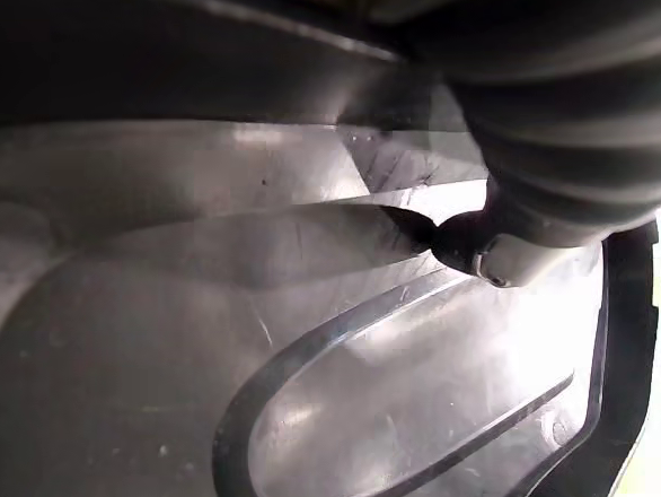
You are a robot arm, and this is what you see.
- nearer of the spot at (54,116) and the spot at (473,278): spot at (54,116)
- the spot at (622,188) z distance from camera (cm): 6
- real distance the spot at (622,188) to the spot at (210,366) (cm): 10
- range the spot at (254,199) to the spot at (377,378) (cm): 7
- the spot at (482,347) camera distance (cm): 14
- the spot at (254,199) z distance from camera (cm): 9
